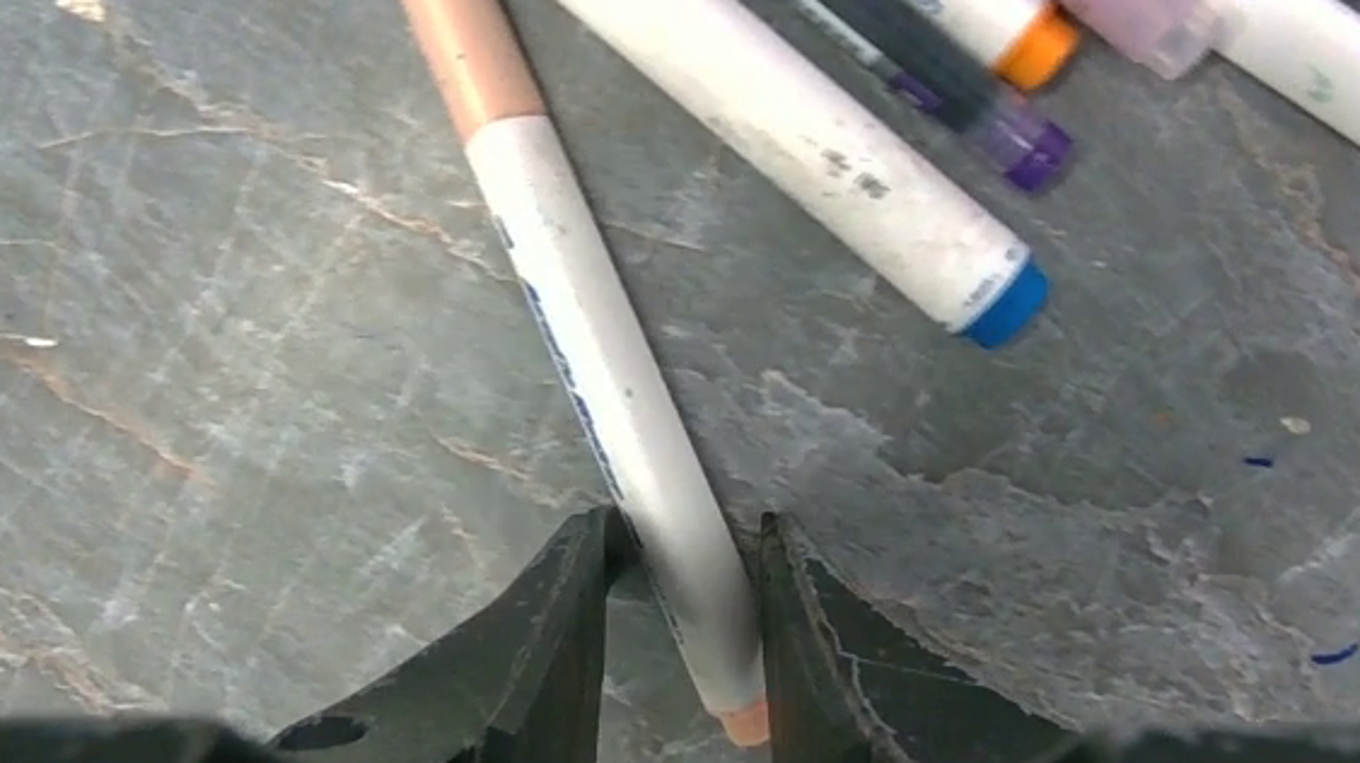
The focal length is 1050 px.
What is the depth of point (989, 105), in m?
0.141
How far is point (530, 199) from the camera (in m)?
0.144
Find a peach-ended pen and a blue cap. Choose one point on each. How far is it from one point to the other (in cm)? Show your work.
Peach-ended pen: pixel (467, 39), depth ≈ 14.3 cm
Blue cap: pixel (1020, 298), depth ≈ 13.8 cm
Gap in the image plane ≈ 8.3 cm
Depth gap = 14.3 - 13.8 = 0.5 cm
Distance = √(gap in the image plane² + depth gap²) = √(8.3² + 0.5²) = 8.3 cm
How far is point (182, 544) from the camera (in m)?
0.155
